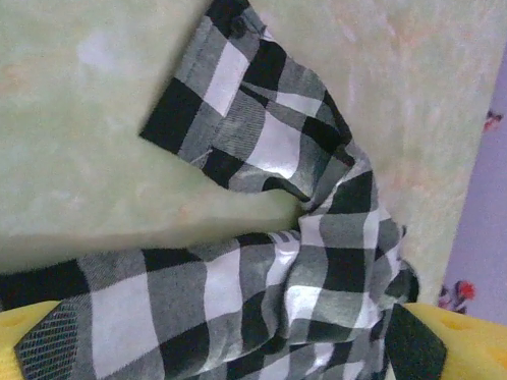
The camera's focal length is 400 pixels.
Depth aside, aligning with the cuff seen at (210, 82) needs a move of 1.4 cm left and 0.5 cm up.
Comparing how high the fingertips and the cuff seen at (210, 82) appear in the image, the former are lower.
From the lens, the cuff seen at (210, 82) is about 23.2 cm away.
